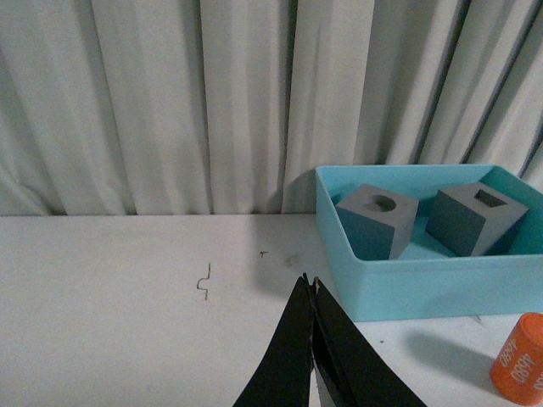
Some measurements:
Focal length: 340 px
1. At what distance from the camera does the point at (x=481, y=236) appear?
0.474 meters.
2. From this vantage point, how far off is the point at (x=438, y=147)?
0.550 meters.
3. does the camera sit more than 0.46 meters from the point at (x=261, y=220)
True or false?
True.
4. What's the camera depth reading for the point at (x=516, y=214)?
0.478 meters.
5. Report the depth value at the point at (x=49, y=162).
0.524 meters.
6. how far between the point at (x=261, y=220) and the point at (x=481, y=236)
0.339 meters.
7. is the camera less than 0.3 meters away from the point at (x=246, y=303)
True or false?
False.
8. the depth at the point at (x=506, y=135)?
0.549 meters.
